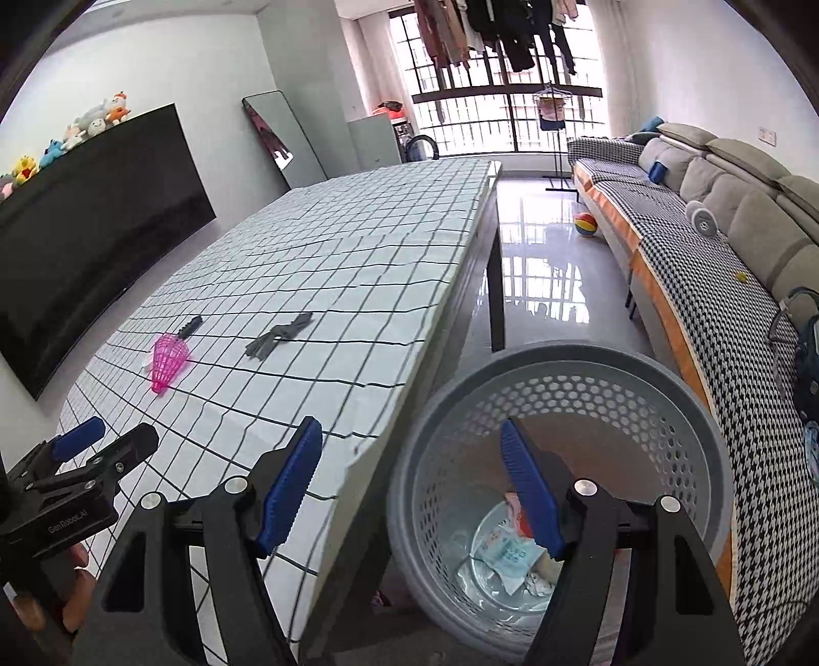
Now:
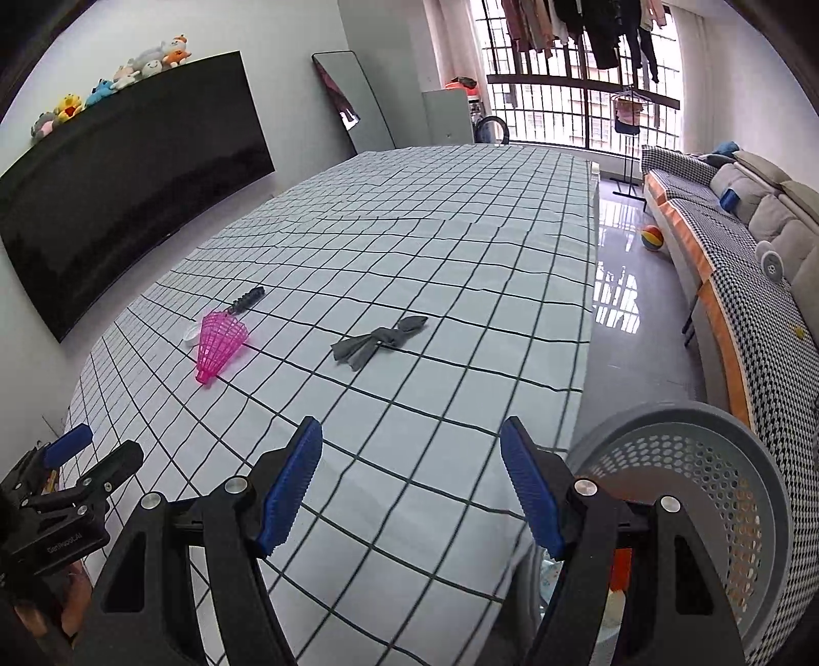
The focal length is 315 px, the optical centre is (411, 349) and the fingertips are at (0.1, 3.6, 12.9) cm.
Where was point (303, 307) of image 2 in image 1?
[229, 325]
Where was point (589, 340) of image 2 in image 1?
[438, 303]
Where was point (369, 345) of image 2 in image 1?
[270, 340]
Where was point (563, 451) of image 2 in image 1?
[401, 385]
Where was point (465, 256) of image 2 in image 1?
[352, 263]
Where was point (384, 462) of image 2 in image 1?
[275, 417]
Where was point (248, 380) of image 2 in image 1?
[189, 384]
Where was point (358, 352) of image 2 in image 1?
[262, 347]
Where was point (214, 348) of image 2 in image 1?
[164, 366]
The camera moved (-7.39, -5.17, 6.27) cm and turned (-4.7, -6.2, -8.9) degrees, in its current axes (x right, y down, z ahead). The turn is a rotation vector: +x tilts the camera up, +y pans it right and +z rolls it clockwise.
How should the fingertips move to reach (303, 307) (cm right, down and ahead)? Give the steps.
Match in image 1: (229, 325)
Lens distortion: too large to triangulate
Estimated depth ≈ 32.6 cm
Right of the camera ≈ -11.8 cm
Down from the camera ≈ -4.6 cm
From the fingertips = (right, down, depth) - fingertips = (-11.8, -4.6, 32.6) - (0.1, 3.6, 12.9) = (-11.9, -8.2, 19.7) cm
If I closed now, would that point be between the fingertips? no
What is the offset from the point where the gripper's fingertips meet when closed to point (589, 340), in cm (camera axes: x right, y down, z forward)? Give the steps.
Match in image 1: (438, 303)
Lens distortion: too large to triangulate
Estimated depth ≈ 21.6 cm
Right of the camera ≈ 13.8 cm
Down from the camera ≈ -0.7 cm
From the fingertips = (right, down, depth) - fingertips = (13.8, -0.7, 21.6) - (0.1, 3.6, 12.9) = (13.7, -4.3, 8.7) cm
If I closed now, would that point be between the fingertips? no
